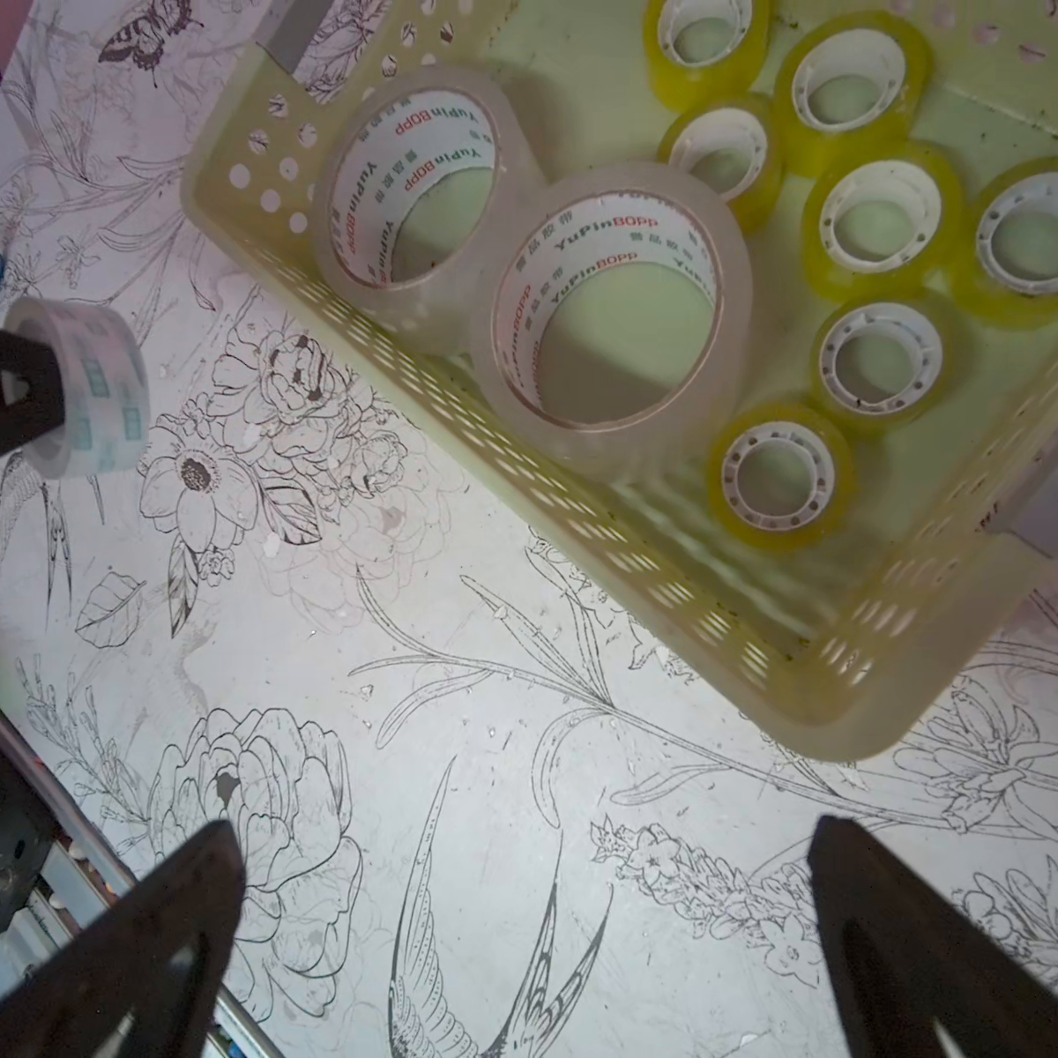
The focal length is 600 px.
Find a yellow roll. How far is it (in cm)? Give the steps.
Pixel: (723, 75)
Edge pixels: (645, 55), (765, 55)
Size in the image = 765 - 645 = 120 px
True size ≈ 4.6 cm
Depth = focal length * true size / size in the image = 600 * 4.6 / 120 = 23.0 cm
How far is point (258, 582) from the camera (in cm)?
30.4
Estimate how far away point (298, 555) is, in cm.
29.7
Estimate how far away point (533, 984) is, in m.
0.236
